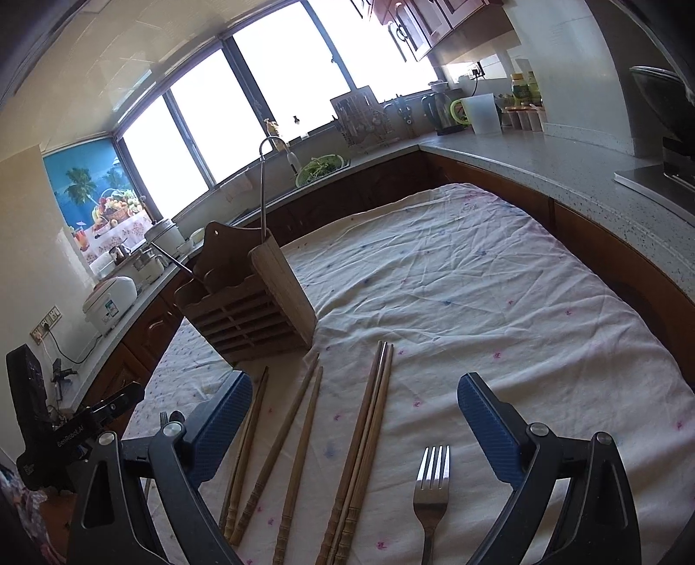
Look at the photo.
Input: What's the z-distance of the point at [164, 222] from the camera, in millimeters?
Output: Its depth is about 1512 mm.
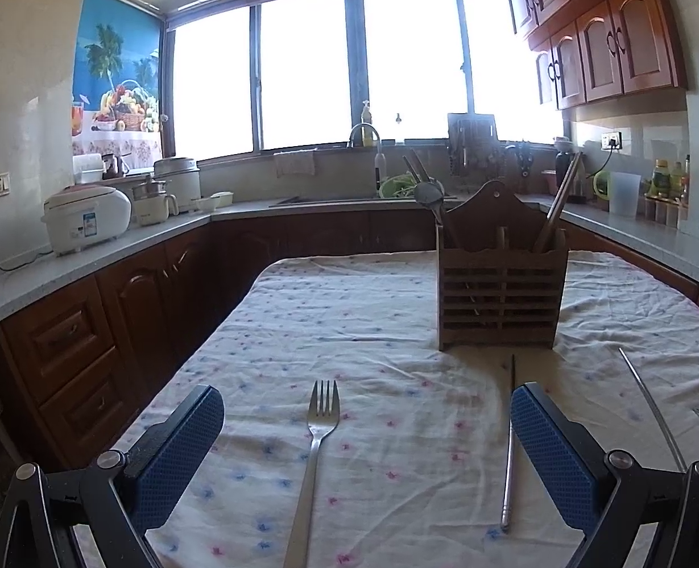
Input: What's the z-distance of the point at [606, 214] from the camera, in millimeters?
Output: Its depth is about 982 mm.
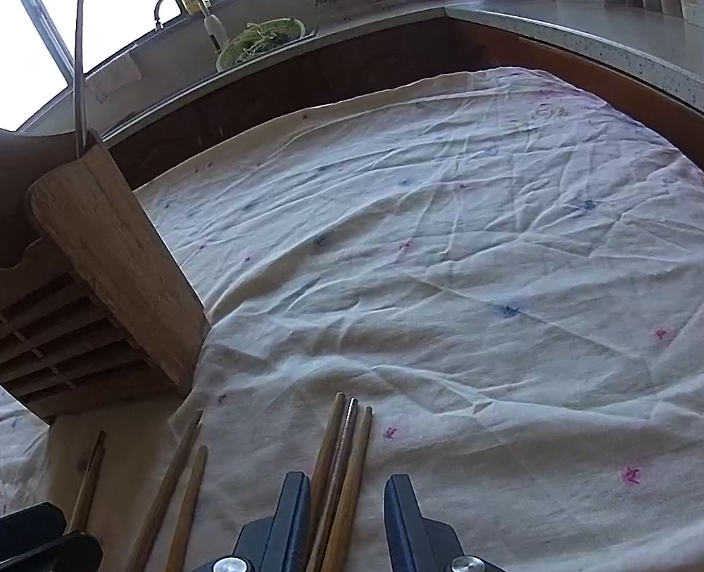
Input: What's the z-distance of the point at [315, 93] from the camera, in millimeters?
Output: Its depth is about 1104 mm.
